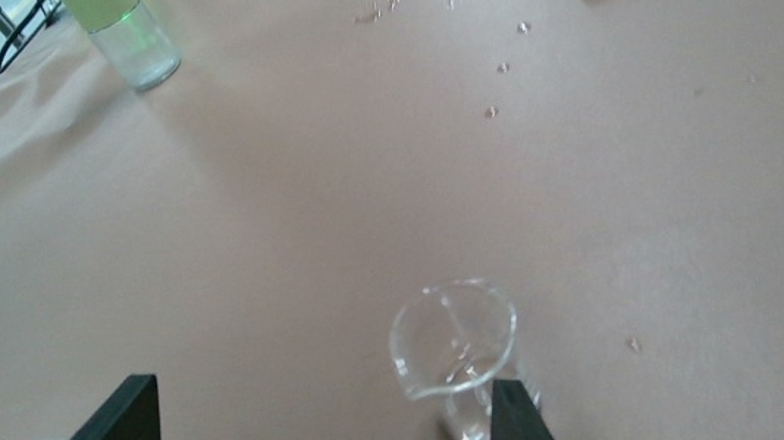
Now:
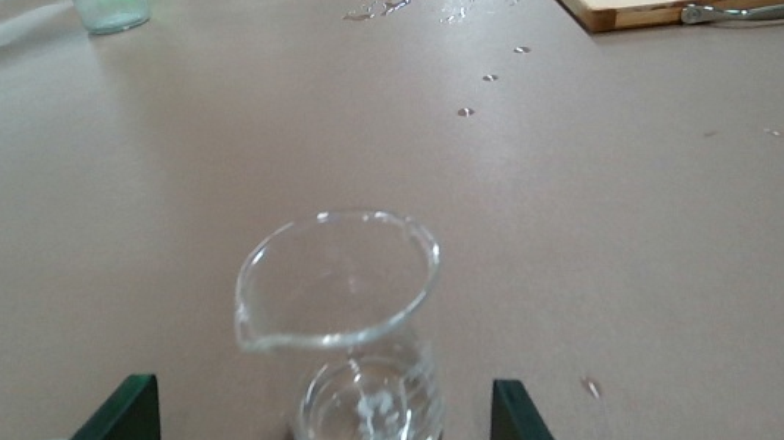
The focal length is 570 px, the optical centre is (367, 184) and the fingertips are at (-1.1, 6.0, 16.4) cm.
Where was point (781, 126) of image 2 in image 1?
[759, 71]
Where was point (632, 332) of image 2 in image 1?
[657, 295]
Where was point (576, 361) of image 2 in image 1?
[620, 327]
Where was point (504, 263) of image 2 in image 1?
[551, 256]
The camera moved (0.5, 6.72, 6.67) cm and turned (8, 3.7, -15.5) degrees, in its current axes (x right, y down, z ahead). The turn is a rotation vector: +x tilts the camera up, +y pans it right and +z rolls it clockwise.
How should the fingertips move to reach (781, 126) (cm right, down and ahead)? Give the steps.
Match in image 1: (759, 71)
Lens distortion: small
Corrected for the turn = (759, 71) rotated by (-8, -3.7, 15.5) degrees = (710, 252)
Shift in y = 252 - 126 = 126 px
Pixels from centre = 252 - 184 = 68 px
Depth = (focal length × move down - pixels from centre × move ahead) / shift = (570 × 6.72 - 68 × 6.67) / 126 = (3830.4 - 453.56) / 126 = 3376.84 / 126 = 26.8 cm
Right of the camera ≈ 19.7 cm
Down from the camera ≈ -2.7 cm
Offset = (right, down, depth) - fingertips = (19.7, -2.7, 26.8) - (-1.1, 6.0, 16.4) = (20.8, -8.7, 10.4) cm
Would closing now pinch that exact spot? no
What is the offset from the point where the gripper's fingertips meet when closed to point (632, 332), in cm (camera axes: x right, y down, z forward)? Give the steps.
Match in image 1: (657, 295)
Lens distortion: small
Corrected for the turn = (657, 295) rotated by (-8, -3.7, 15.5) degrees = (574, 446)
Shift in y = 446 - 332 = 114 px
Pixels from centre = 446 - 184 = 262 px
Depth = (focal length × move down - pixels from centre × move ahead) / shift = (570 × 6.72 - 262 × 6.67) / 114 = (3830.4 - 1747.54) / 114 = 2082.86 / 114 = 18.3 cm
Right of the camera = (x - centre x) × depth / focal length = (632 - 367) × 18.3 / 570 = 8.5 cm
Down from the camera = (y - centre y) × depth / focal length = (332 - 184) × 18.3 / 570 = 4.8 cm
Offset = (right, down, depth) - fingertips = (8.5, 4.8, 18.3) - (-1.1, 6.0, 16.4) = (9.6, -1.2, 1.9) cm
Would closing now pinch that exact spot? no
